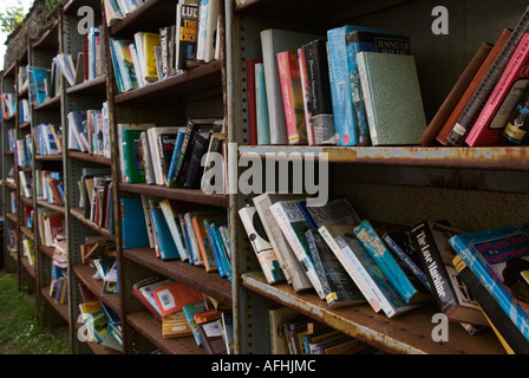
Question: How far into the scene is the yellow book cover near (150, 56), counting from the camera?
A) 4.33 metres
B) 2.26 metres
C) 1.18 metres
Answer: B

Question: Work out how far the yellow book cover near (150, 56) is from the book cover near (354, 76).
A) 2.28 metres
B) 0.48 metres
C) 1.04 metres
Answer: C

Question: Calculate the distance from the book spine near (341, 89) to the green book cover near (392, 98).
A) 0.11 metres
B) 0.04 metres
C) 0.06 metres
D) 0.08 metres
Answer: A

Question: I need the actual distance from pixel (210, 10) to pixel (269, 212), not the on-screen one.
A) 0.59 metres
B) 0.38 metres
Answer: A

Question: How far does the camera sit from the book cover near (354, 76)?
A) 3.05 metres
B) 1.42 metres
Answer: B

Question: please estimate depth for pixel (269, 212)
A) 1.66 metres
B) 3.52 metres
Answer: A

